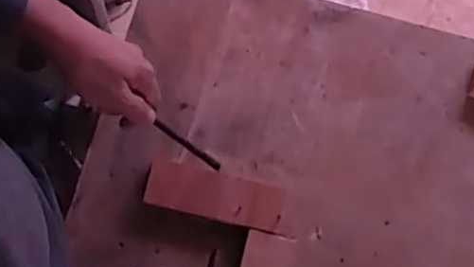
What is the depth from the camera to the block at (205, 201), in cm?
68.3
